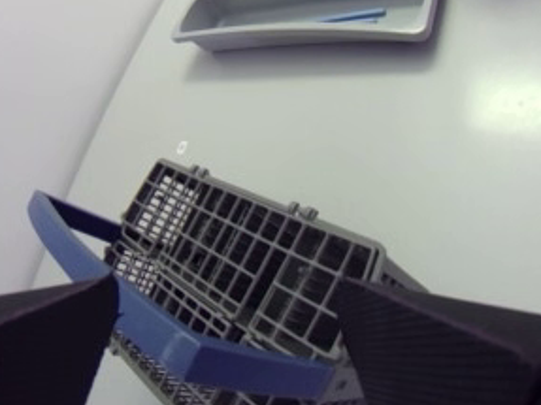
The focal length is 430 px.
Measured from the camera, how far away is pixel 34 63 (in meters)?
0.604

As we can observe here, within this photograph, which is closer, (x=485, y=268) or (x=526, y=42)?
(x=485, y=268)

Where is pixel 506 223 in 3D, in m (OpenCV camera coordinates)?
(0.175, 0.017, 0.282)

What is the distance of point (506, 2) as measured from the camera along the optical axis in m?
0.335

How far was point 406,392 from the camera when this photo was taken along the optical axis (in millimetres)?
75

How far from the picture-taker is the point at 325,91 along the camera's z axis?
430mm

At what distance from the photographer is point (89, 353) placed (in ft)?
0.279

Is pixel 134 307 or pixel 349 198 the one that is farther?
pixel 349 198

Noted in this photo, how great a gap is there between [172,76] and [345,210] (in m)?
0.386

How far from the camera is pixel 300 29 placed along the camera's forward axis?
417mm

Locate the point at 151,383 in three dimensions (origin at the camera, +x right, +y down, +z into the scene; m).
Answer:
(-0.076, 0.121, 0.258)

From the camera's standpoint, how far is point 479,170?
0.308m

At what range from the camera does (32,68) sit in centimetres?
60.4

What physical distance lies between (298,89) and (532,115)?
0.814 ft

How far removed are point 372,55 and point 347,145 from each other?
4.10 inches

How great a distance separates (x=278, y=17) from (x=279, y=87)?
4.65 inches

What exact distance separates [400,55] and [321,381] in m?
0.318

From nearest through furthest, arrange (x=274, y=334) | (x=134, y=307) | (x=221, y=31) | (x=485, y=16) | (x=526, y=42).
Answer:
(x=134, y=307)
(x=274, y=334)
(x=526, y=42)
(x=485, y=16)
(x=221, y=31)

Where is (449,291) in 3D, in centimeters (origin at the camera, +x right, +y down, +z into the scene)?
(13.2, 6.6, 29.1)

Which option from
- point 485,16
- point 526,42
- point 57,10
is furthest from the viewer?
point 57,10

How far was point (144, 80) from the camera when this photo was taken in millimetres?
672

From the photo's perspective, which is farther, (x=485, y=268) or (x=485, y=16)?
(x=485, y=16)

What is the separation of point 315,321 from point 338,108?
0.833ft
